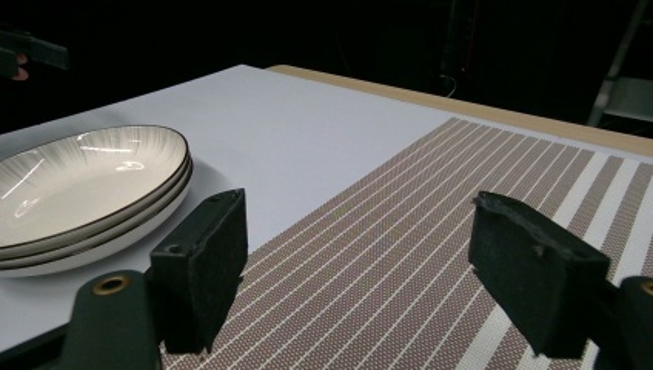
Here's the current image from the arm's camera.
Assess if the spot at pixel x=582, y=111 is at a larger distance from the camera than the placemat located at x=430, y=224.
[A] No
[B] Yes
[B] Yes
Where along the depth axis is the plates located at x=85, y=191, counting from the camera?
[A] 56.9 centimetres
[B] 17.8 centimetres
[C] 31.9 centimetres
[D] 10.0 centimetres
[C] 31.9 centimetres
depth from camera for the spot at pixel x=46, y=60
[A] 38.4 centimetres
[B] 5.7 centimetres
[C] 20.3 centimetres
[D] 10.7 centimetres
[A] 38.4 centimetres
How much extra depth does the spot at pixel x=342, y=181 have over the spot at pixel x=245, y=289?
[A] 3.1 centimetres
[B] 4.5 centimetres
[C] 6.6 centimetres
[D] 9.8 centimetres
[D] 9.8 centimetres
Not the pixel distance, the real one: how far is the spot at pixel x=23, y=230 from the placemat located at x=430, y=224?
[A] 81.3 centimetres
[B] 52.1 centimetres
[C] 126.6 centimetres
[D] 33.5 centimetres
[D] 33.5 centimetres
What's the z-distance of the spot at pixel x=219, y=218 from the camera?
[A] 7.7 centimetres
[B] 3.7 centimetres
[A] 7.7 centimetres
